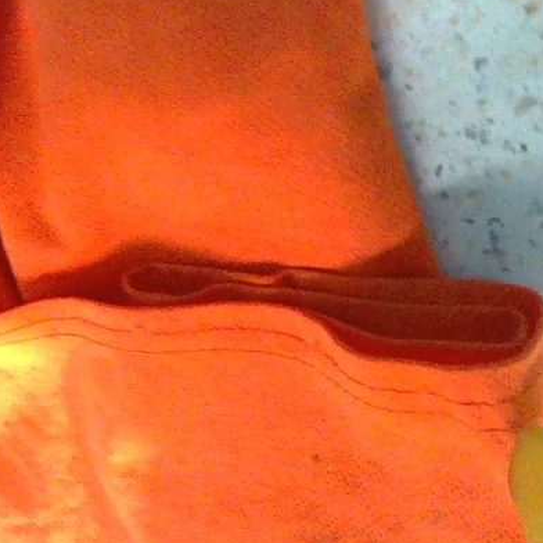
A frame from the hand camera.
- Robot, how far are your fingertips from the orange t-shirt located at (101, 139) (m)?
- 0.085m
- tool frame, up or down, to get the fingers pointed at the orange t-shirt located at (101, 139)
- up
